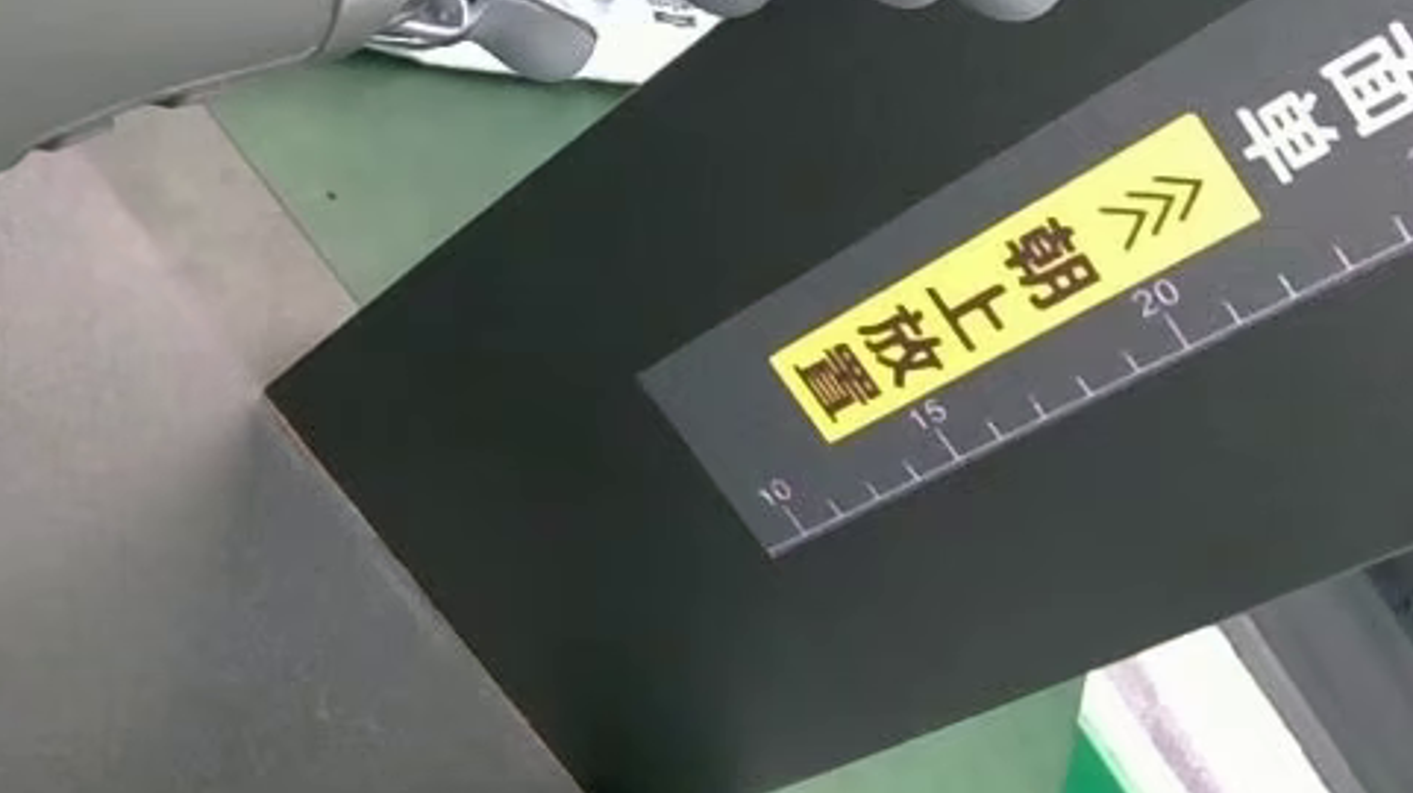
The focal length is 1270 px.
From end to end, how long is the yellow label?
I'd say 8.2 centimetres.

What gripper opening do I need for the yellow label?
Close to 1.9 centimetres.

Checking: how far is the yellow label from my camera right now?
I'd say 19.0 centimetres.

